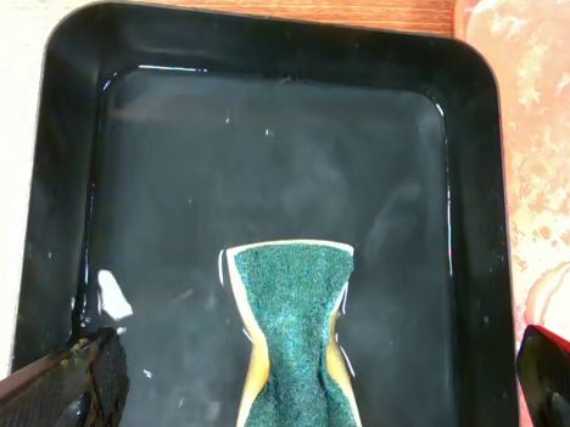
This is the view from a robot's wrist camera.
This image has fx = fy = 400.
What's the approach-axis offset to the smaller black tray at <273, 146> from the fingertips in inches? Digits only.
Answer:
4.6
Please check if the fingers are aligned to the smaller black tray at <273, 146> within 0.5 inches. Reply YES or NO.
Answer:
NO
